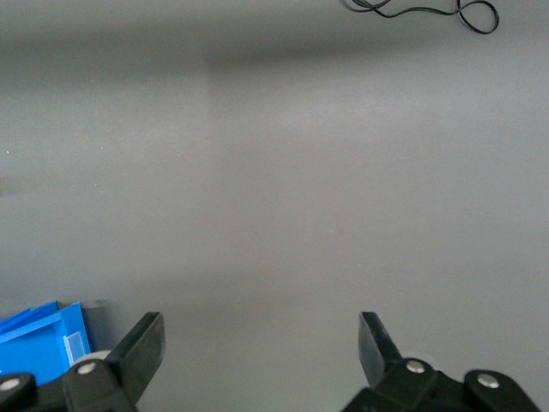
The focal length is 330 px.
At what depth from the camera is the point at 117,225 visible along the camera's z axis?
2.075 ft

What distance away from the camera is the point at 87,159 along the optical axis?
616 millimetres

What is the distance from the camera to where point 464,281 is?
640mm

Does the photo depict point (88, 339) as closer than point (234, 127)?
No

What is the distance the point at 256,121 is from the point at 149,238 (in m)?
0.30

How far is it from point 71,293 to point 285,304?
0.42m

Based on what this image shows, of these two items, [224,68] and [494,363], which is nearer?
[224,68]

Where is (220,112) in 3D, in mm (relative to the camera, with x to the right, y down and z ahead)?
(-103, -171, 602)

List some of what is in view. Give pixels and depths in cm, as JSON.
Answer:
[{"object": "bin", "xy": [43, 339], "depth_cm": 64.8}]

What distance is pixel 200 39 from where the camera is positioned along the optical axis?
0.59 metres

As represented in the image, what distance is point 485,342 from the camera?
0.66 m

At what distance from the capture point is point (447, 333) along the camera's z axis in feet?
2.15

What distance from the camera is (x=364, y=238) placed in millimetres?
630

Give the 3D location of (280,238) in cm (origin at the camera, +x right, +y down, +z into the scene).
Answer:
(0.6, 5.9, 63.2)

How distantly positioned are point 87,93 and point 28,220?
271 millimetres

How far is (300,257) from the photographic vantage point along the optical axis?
25.06 inches

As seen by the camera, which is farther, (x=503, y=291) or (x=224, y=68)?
(x=503, y=291)

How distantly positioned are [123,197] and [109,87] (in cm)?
20.1
